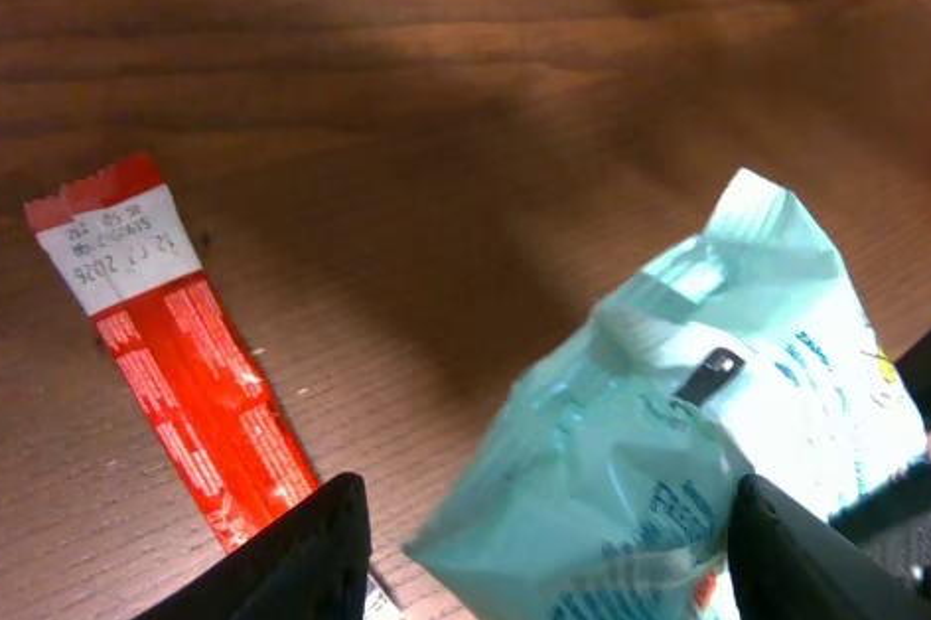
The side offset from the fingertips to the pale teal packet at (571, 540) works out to 0.5cm right.
